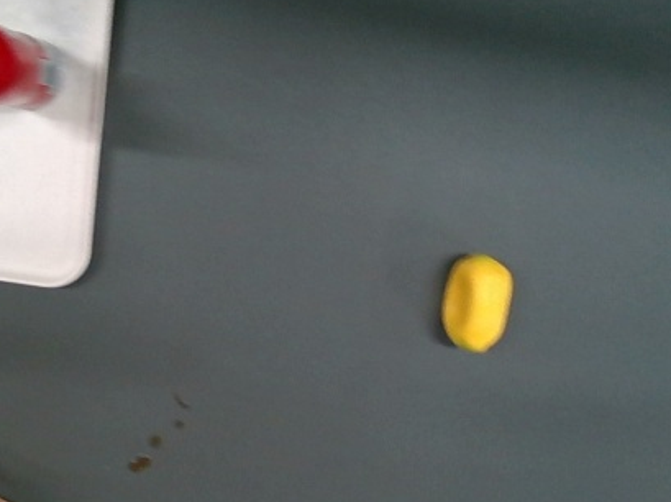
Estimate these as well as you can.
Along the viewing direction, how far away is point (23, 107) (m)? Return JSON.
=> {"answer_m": 0.475}
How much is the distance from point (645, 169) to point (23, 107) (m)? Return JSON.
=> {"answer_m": 0.516}
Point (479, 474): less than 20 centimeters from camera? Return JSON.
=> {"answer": false}
